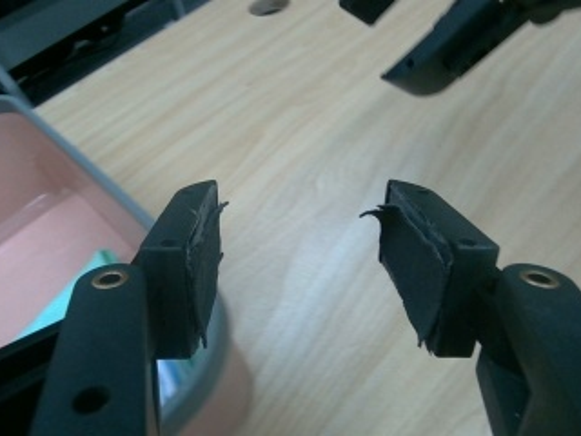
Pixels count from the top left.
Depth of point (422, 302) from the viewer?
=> 9 cm.
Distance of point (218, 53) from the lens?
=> 42 cm.
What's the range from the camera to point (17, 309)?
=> 26 cm.
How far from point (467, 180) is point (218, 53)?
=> 29 cm.
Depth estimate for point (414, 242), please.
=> 9 cm.
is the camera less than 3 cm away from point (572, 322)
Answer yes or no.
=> No.
